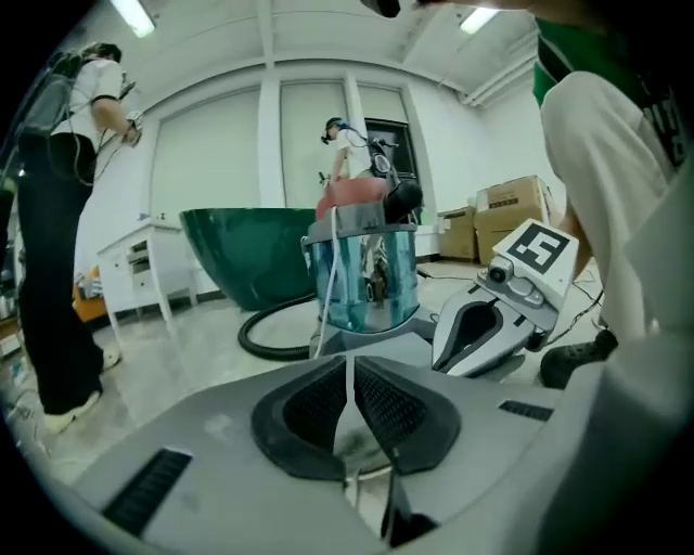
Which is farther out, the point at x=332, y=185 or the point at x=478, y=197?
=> the point at x=478, y=197
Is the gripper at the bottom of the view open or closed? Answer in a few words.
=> Closed or nearly closed
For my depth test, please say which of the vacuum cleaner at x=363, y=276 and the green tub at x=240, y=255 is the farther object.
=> the green tub
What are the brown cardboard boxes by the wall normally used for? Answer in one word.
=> Storage
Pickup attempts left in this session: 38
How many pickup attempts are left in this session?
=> There are 38 pickup attempts left in this session.
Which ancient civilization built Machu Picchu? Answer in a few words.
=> The Inca
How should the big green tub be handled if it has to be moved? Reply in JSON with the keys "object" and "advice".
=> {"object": "green tub", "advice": "Make sure it is empty, then have two people lift it together and avoid scraping it on the floor."}
